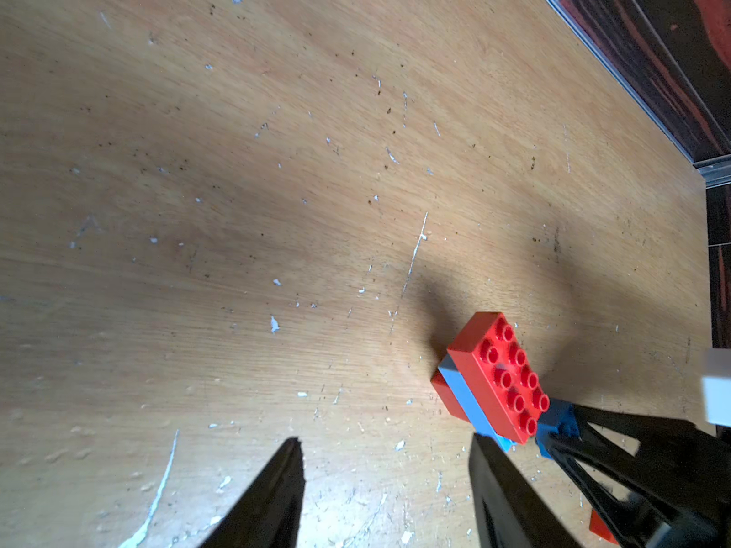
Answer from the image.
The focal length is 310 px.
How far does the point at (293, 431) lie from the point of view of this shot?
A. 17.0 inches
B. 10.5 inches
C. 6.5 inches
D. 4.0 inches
C.
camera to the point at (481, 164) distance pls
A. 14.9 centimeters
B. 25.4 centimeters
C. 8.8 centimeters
B.
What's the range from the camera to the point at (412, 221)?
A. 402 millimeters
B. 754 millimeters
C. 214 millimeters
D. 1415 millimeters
C.
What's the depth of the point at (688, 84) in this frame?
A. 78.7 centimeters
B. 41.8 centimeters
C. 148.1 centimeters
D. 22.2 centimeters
B.
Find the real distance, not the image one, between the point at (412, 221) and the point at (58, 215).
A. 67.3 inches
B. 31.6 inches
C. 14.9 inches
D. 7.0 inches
D.
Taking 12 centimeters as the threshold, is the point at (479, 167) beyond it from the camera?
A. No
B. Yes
B.
